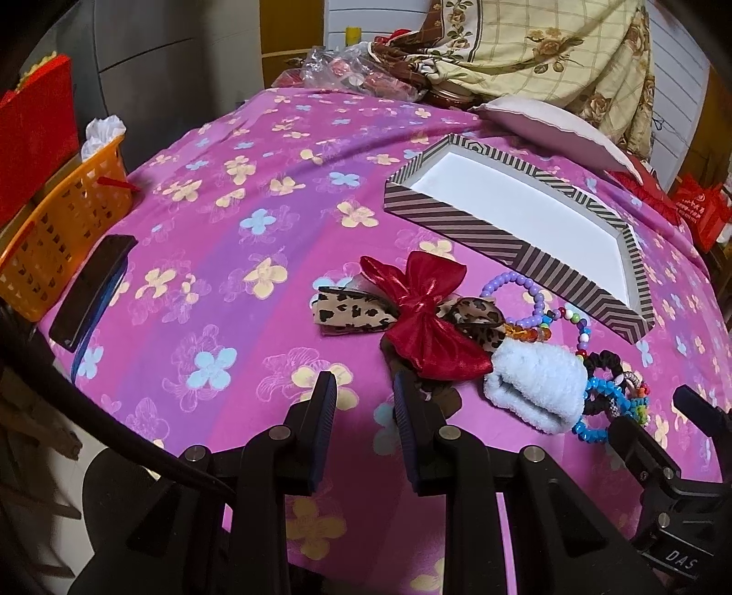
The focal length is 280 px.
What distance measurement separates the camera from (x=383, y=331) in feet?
0.679

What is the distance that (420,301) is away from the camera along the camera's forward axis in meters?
0.173

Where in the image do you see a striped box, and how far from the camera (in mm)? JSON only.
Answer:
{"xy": [503, 247], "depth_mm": 239}

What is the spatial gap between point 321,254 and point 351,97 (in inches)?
25.89

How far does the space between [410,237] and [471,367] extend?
15.9 centimetres

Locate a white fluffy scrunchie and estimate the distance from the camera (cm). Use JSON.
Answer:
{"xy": [535, 385], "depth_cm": 14.9}

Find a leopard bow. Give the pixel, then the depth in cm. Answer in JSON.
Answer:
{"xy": [352, 314], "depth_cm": 18.3}

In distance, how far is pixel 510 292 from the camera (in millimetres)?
235

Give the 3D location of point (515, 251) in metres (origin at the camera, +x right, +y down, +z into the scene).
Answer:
(0.139, -0.052, 0.234)

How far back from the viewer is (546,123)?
1.272ft

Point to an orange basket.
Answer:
[60,229]

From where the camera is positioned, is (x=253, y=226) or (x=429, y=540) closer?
(x=429, y=540)

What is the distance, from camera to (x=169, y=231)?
0.858ft

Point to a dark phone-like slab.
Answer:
(92, 289)

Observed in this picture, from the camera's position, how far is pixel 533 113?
0.392m

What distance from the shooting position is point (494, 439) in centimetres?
16.1

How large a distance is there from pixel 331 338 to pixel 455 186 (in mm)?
267

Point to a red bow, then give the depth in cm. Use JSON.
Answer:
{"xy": [423, 316], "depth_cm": 16.5}

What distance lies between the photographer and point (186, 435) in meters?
0.149

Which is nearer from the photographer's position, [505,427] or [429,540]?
[429,540]

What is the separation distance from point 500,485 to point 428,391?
105 millimetres

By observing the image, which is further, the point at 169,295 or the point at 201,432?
the point at 169,295

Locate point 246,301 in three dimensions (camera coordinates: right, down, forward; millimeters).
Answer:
(-97, -5, 215)
